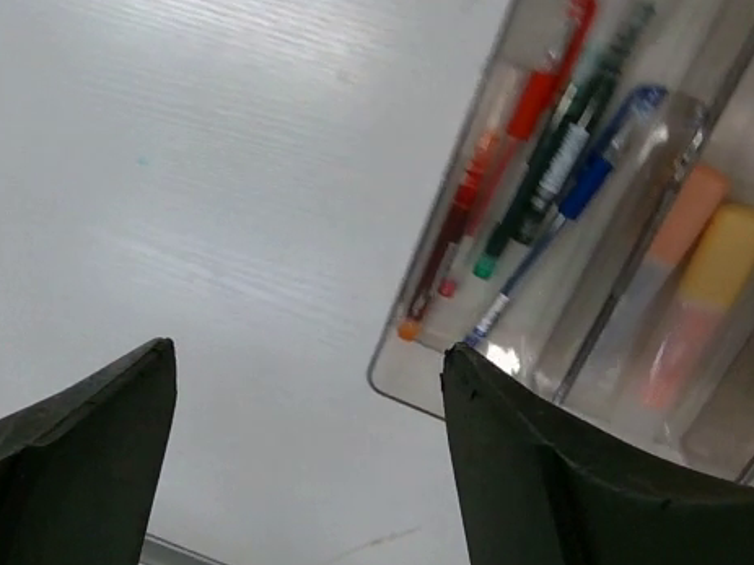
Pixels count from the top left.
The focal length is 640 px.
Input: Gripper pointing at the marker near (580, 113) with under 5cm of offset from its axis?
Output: nope
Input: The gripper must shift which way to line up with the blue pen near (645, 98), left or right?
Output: right
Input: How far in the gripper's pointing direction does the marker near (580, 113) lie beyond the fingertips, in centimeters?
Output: around 14.7cm
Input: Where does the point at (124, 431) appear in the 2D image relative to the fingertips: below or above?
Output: below
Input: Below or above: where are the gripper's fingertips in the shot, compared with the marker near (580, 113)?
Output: below
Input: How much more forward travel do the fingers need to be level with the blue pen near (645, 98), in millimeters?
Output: around 147mm
